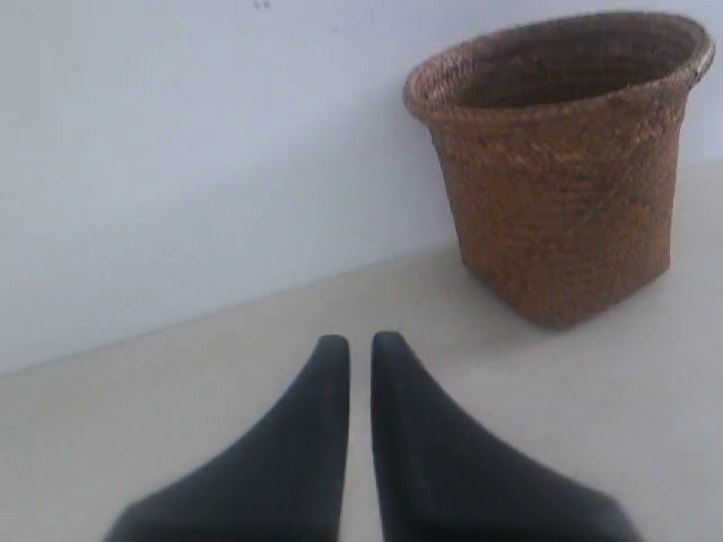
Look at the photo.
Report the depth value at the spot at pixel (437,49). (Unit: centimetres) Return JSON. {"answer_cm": 60.4}
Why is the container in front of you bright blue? It isn't blue; it's brown.
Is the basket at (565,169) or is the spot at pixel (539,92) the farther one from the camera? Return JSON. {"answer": "spot at pixel (539,92)"}
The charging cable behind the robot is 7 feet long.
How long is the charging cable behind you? 7 feet
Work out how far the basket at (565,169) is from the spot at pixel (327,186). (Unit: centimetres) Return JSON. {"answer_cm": 28.7}
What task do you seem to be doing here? I seem to be moving my open gripper near a brown container, perhaps to put something in it or pick it up.
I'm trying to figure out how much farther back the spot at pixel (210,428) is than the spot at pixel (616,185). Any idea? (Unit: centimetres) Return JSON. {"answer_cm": 7.3}
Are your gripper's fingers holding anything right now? No, nothing is between them.
